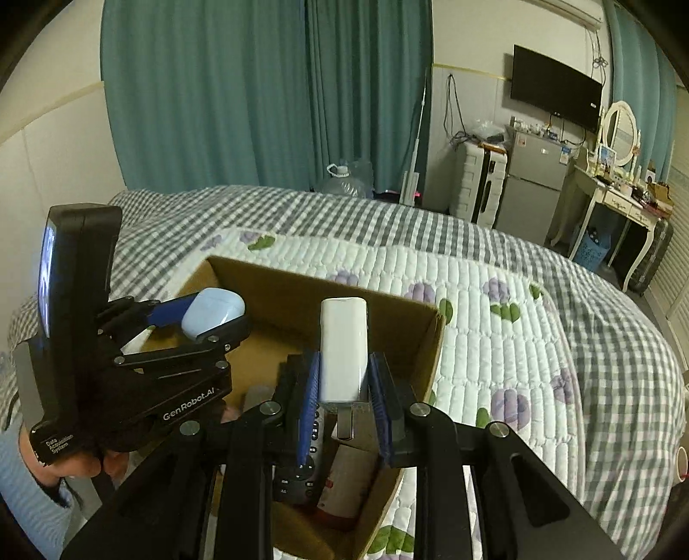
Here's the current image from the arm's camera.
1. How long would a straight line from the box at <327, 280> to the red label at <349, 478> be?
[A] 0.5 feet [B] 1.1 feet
[A]
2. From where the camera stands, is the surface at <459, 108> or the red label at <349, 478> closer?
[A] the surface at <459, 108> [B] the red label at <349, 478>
[B]
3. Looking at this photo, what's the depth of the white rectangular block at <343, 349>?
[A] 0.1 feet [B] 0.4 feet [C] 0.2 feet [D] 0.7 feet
[B]
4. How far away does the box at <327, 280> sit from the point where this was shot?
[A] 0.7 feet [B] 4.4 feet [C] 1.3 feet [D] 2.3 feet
[A]
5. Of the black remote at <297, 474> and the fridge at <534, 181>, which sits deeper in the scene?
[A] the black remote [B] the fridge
[B]
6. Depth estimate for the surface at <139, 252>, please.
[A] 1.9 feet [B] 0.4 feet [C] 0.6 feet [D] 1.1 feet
[D]
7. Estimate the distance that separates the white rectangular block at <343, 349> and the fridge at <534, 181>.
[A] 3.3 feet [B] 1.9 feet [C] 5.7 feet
[C]
